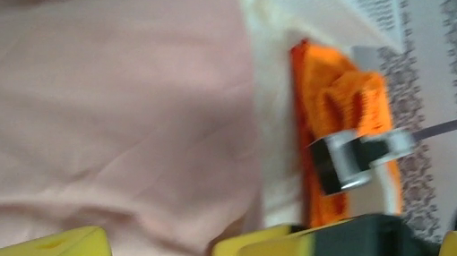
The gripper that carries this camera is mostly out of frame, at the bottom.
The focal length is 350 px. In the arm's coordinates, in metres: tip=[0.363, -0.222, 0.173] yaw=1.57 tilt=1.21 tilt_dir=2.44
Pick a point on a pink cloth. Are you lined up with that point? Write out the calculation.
Pink cloth: at (123, 131)
Going straight down, the gripper lands at: (43, 242)
Error right in the image ~ 0.029 m
Error up in the image ~ 0.058 m
Image right, in the arm's axes = (cos(yaw), sin(yaw)) = (cos(1.57), sin(1.57)) = (0.001, 1.000)
Image up, in the arm's axes = (-sin(yaw), cos(yaw)) = (-1.000, 0.001)
Move = error right * image right + error up * image up = 0.029 * (0.001, 1.000) + 0.058 * (-1.000, 0.001) = (-0.058, 0.029) m
Goal = tip + move = (0.363, -0.222) + (-0.058, 0.029) = (0.305, -0.193) m
Length of the move = sqrt((-0.058)**2 + 0.029**2) = 0.065 m
Lined up (within 0.02 m)? 0.065 >= 0.02, so no
